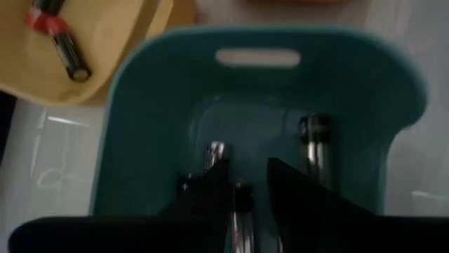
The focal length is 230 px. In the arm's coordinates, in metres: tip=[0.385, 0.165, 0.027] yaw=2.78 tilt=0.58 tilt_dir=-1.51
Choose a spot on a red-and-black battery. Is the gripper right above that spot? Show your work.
Red-and-black battery: at (59, 36)
Where the gripper would land: (252, 168)
Error right in the image ≈ -0.136 m
Error up in the image ≈ 0.094 m
Image right, in the arm's axes = (cos(yaw), sin(yaw)) = (cos(2.78), sin(2.78)) = (-0.935, 0.354)
Image up, in the arm's axes = (-sin(yaw), cos(yaw)) = (-0.354, -0.935)
Move = error right * image right + error up * image up = -0.136 * (-0.935, 0.354) + 0.094 * (-0.354, -0.935) = (0.094, -0.136) m
New position = tip + move = (0.385, 0.165) + (0.094, -0.136) = (0.479, 0.029) m
Distance to move = sqrt(0.094^2 + (-0.136)^2) = 0.165 m
Lined up (within 0.02 m)? 0.165 >= 0.02, so no
